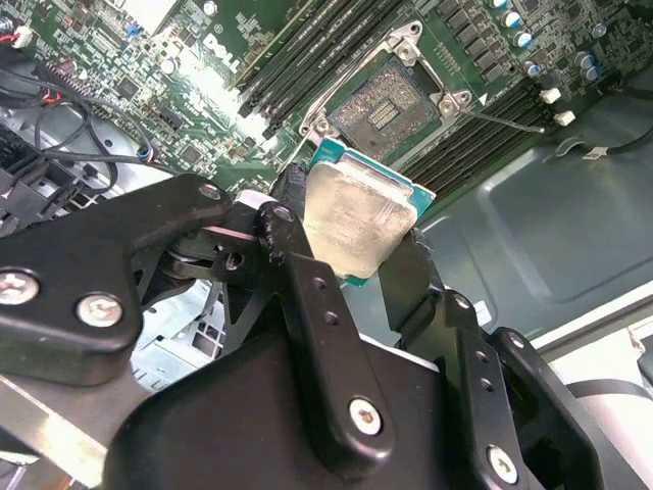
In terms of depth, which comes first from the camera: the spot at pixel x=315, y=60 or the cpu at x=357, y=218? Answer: It's the cpu at x=357, y=218.
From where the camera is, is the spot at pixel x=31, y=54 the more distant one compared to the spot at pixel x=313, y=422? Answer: Yes.
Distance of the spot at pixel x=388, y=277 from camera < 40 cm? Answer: Yes.
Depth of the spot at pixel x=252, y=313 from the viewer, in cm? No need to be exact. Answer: Maybe 10 cm.
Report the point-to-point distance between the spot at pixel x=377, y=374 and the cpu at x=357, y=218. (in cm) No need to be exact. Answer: roughly 7 cm
